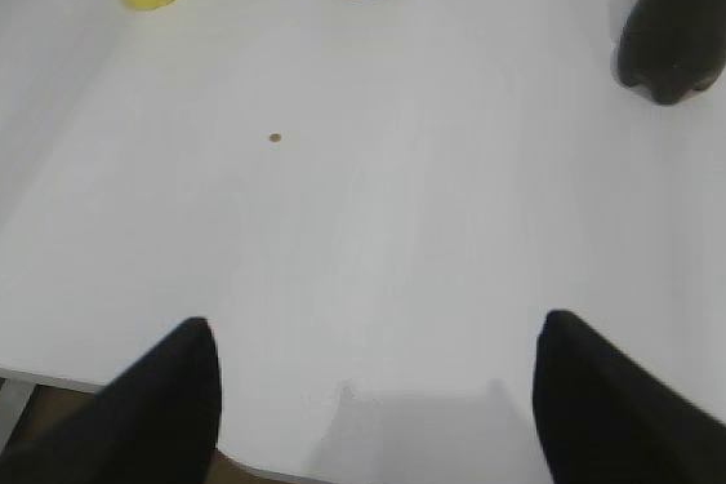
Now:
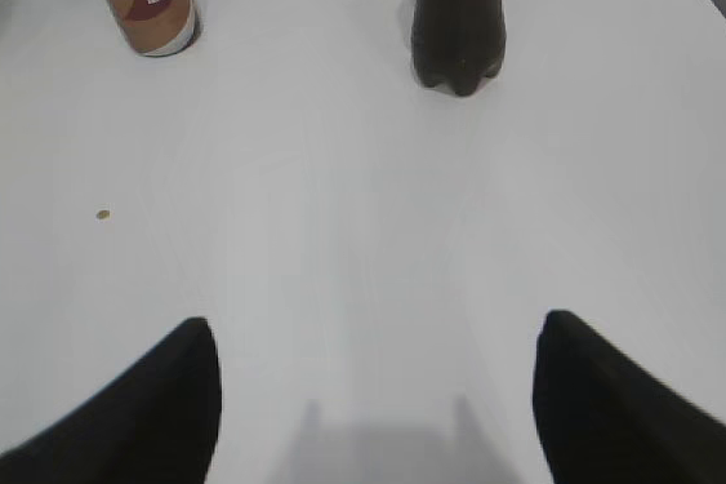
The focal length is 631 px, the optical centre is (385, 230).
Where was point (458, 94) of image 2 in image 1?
[658, 102]
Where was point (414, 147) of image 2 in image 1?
[593, 147]
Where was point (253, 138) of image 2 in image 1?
[429, 98]
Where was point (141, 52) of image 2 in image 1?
out of view
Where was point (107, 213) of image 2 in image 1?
[279, 138]
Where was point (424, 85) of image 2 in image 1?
[623, 84]
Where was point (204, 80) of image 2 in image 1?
[395, 29]
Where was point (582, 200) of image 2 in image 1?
out of view
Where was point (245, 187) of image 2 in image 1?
[410, 146]
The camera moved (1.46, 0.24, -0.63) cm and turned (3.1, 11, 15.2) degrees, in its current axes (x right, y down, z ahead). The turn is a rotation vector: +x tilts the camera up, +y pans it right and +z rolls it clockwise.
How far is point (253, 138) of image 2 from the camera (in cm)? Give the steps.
Same point in image 1: (429, 98)
Lens distortion: small
Corrected for the turn = (429, 98) rotated by (-3.1, -11, -15.2) degrees = (277, 141)
Shift in x = 277 − 253 = 24 px
Pixels from centre = 277 − 385 = -108 px
Depth = (focal length × move right − pixels from centre × move ahead) / shift = (631 × 1.46 − (-108) × (-0.63)) / 24 = (921.26 − 68.04) / 24 = 853.22 / 24 = 35.6 cm
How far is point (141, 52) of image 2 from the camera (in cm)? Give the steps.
Same point in image 1: out of view, so can't triangulate
Estimated depth ≈ 40.8 cm
